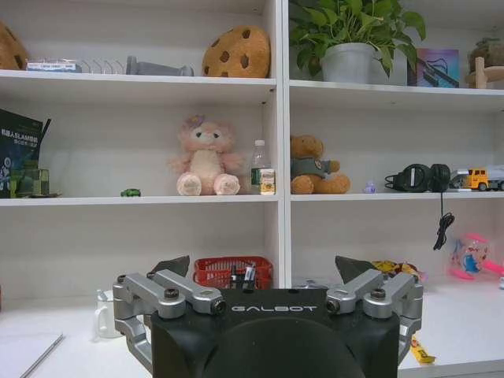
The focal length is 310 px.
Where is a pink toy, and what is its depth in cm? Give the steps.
Location: (207, 161)
Opposite edges: (182, 155), (240, 155)
Apparent size = 240 − 182 = 58 px
Physical size ≈ 19.0 cm
Distance from the camera = focal length × physical size / apparent size = 310 × 19.0 / 58 = 101.6 cm
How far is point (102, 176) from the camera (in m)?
1.078
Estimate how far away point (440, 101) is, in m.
1.091
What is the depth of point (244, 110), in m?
1.141
